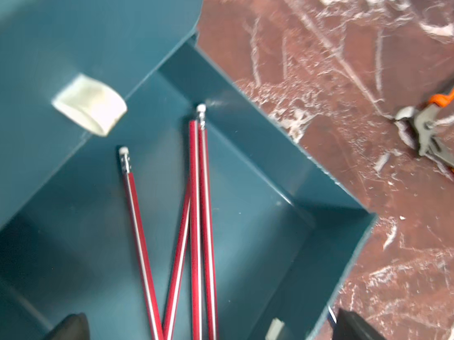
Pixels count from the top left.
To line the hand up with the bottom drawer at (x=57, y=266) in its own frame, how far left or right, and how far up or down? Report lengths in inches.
Left: 4.0 in; down: 2.0 in.

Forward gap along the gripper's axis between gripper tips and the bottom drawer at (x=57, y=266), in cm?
7.3 cm.

